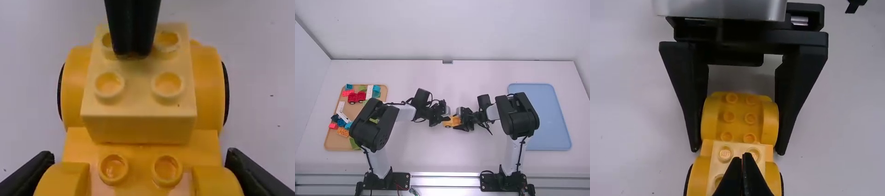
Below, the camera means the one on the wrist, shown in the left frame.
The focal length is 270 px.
Query: Sideways and up-down adjustment to point the claw at the pale brick at column 139, row 117 (cm)? No need to be exact. Number only. Positive means right and down.
Result: (0, -3)
